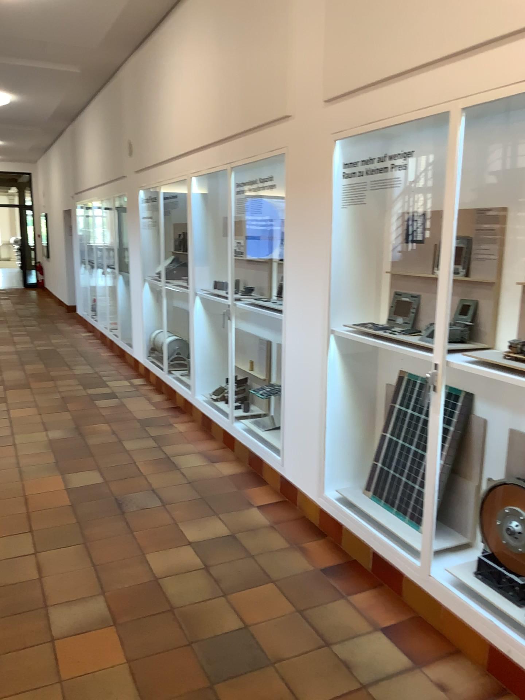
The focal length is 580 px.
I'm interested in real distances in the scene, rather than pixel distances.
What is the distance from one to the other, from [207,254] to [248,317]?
903 millimetres

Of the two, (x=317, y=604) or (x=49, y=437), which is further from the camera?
(x=49, y=437)

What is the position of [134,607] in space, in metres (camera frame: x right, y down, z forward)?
(-0.56, 1.17, 2.57)

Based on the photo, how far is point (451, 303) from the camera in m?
2.56

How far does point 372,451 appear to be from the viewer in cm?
335

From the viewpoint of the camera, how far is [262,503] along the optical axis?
3596 millimetres

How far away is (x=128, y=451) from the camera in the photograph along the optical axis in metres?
4.39

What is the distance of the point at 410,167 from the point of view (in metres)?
3.03

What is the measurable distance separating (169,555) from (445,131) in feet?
7.80

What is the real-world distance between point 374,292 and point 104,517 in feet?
6.63

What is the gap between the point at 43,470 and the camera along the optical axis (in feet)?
13.2

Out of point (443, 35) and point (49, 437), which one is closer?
point (443, 35)

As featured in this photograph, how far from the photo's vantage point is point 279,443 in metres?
3.90

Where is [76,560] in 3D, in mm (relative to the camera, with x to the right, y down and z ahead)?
(-929, 1097, 2916)

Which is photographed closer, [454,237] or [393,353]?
[454,237]

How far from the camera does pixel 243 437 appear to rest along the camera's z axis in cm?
430

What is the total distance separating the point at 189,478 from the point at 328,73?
2626mm

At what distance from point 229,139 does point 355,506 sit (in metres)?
2.61

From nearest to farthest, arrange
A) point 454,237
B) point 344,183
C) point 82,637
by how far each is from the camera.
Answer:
point 82,637
point 454,237
point 344,183

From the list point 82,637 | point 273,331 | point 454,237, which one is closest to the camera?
point 82,637

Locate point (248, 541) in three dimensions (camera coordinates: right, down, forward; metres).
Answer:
(-0.07, 1.08, 3.14)

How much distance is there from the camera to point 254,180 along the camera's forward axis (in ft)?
15.0

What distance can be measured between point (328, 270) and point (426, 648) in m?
1.84
